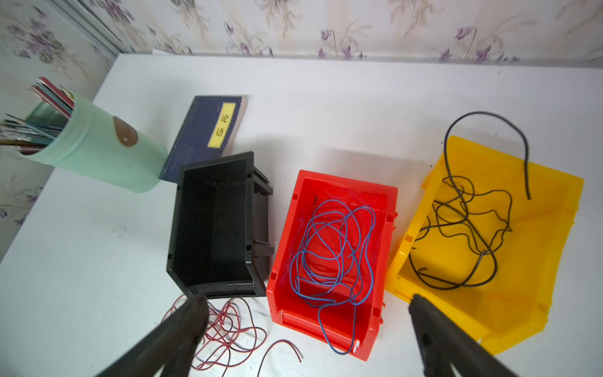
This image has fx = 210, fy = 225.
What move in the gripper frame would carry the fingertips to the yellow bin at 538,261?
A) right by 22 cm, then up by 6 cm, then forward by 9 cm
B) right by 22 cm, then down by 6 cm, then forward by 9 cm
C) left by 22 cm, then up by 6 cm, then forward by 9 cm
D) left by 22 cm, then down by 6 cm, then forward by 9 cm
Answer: B)
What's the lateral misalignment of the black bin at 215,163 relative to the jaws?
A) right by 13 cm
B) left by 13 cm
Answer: B)
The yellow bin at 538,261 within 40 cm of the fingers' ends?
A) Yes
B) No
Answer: A)
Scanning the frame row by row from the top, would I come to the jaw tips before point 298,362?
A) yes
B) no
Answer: A)
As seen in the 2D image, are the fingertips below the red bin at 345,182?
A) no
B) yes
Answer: B)
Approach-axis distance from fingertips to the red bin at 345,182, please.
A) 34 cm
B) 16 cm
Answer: B)
